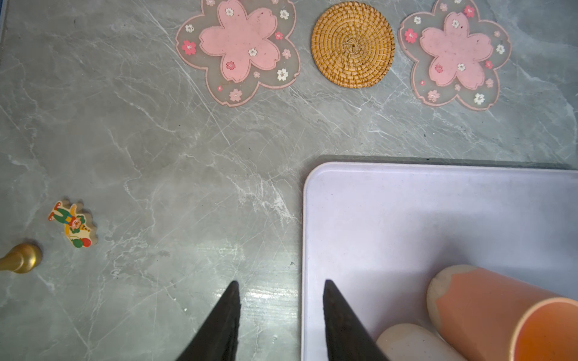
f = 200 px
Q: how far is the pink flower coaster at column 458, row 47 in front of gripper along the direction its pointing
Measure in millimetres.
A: 252 mm in the pointing direction.
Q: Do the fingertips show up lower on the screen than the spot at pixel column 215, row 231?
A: Yes.
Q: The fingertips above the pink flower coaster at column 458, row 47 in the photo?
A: No.
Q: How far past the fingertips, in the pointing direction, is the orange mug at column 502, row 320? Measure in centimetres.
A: The orange mug at column 502, row 320: 3.3 cm.
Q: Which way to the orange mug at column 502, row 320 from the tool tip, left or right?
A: Confirmed: right.
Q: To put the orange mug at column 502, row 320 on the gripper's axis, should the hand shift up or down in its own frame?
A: In the gripper's frame, the vertical direction toward the orange mug at column 502, row 320 is down.
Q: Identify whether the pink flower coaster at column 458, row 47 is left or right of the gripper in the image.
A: Pretty sure it's right.
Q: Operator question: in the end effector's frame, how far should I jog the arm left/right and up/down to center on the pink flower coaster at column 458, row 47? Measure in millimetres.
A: The gripper should go 235 mm right and 112 mm up.
